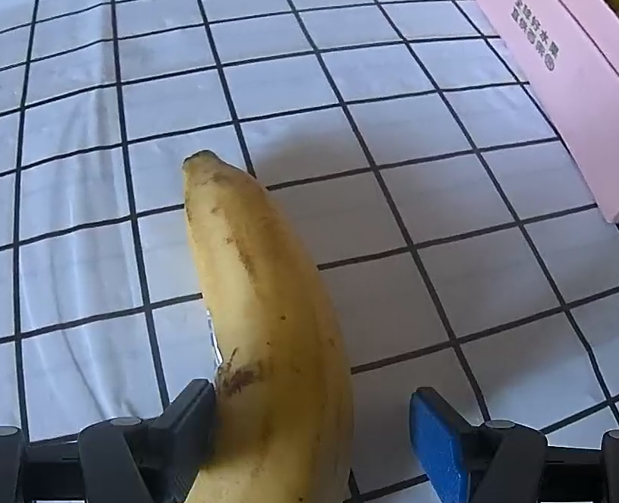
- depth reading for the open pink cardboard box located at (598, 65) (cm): 20
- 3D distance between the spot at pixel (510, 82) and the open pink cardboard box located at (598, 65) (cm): 6
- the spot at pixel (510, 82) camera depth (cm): 26
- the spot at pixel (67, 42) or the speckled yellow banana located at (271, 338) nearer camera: speckled yellow banana located at (271, 338)
